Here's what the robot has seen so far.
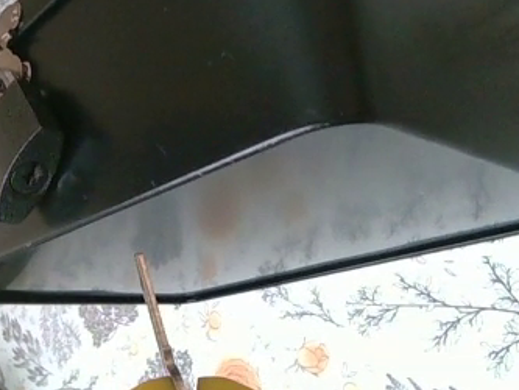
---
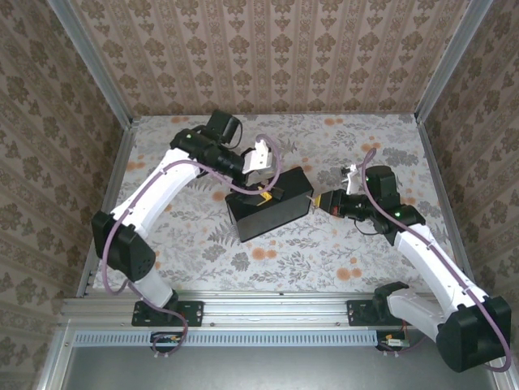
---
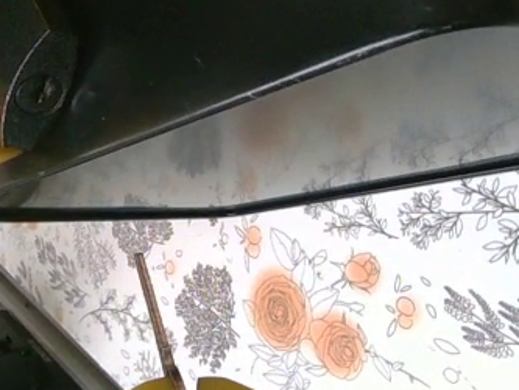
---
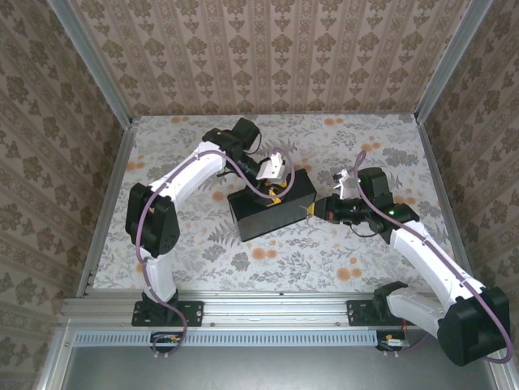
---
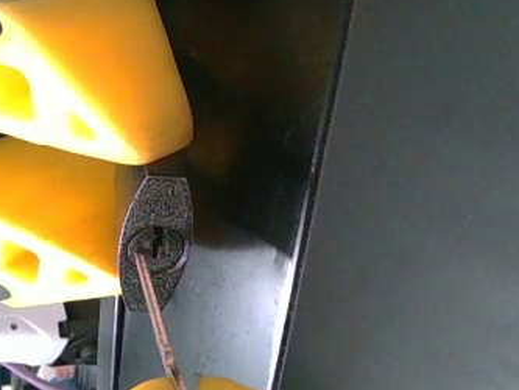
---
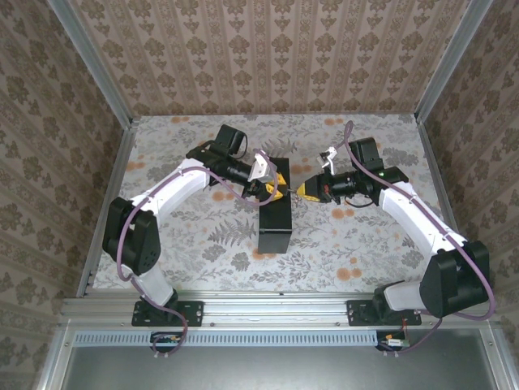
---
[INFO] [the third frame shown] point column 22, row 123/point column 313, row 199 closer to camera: Point column 22, row 123.
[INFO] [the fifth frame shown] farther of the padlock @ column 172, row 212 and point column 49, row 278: Point column 49, row 278.
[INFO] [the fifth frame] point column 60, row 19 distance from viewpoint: 101 millimetres.
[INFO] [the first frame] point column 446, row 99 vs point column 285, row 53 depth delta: 22 millimetres.
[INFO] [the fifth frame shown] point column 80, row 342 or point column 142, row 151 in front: Point column 142, row 151.
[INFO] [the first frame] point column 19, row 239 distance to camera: 174 millimetres.
